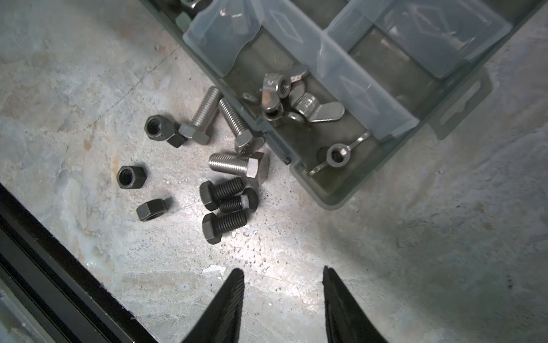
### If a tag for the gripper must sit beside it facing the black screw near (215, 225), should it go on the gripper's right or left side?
left

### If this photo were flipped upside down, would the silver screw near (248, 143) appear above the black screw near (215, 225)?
no

